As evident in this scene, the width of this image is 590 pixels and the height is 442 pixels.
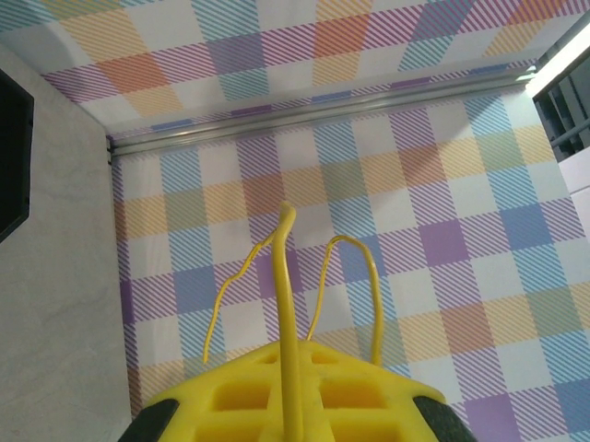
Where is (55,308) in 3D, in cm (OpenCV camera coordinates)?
(-31.4, 11.7, 48.1)

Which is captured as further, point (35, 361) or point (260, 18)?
point (260, 18)

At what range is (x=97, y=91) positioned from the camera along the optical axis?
624mm

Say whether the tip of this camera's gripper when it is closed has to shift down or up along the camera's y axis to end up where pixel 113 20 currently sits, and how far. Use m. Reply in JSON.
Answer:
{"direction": "up", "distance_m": 0.310}

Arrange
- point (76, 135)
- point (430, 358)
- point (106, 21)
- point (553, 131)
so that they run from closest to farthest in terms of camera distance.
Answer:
point (106, 21), point (76, 135), point (430, 358), point (553, 131)

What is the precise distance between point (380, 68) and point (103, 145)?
1.864 ft

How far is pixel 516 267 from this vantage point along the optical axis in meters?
0.738

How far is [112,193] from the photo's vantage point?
720 mm

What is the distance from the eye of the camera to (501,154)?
79.1cm

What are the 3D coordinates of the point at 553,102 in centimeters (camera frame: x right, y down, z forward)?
(182.8, -82.9, 248.1)

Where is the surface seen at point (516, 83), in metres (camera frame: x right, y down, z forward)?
(0.514, -0.315, 0.811)

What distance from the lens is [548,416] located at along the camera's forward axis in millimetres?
678

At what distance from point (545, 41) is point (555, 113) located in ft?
7.478

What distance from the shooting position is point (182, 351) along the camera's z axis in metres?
0.725

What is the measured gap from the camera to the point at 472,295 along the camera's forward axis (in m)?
0.730

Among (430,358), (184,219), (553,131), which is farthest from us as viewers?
(553,131)

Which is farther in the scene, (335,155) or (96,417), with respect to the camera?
(335,155)

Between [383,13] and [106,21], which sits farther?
[383,13]

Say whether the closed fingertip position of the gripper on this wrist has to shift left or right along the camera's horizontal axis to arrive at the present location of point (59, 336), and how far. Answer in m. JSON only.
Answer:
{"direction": "left", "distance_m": 0.309}

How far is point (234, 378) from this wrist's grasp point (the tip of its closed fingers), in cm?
2.4

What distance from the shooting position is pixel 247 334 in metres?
0.732

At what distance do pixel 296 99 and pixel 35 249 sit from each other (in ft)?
1.806

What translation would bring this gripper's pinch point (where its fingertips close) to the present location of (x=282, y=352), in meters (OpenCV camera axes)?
(-0.002, -0.007, -0.015)

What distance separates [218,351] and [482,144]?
719mm

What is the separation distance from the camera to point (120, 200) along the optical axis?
0.795 m

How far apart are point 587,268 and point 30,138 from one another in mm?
966

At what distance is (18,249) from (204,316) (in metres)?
0.376
